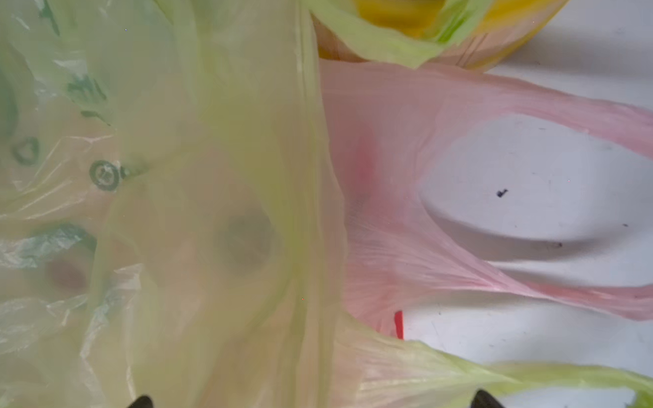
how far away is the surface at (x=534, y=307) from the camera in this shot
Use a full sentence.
The surface at (x=534, y=307) is at a depth of 16.8 cm.
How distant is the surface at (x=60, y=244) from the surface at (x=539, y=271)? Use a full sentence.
distance from the surface at (x=539, y=271) to the surface at (x=60, y=244) is roughly 24.0 cm
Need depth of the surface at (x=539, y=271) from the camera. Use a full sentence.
Seen from the camera, the surface at (x=539, y=271) lies at a depth of 16.9 cm.
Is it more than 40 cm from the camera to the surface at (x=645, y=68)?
no
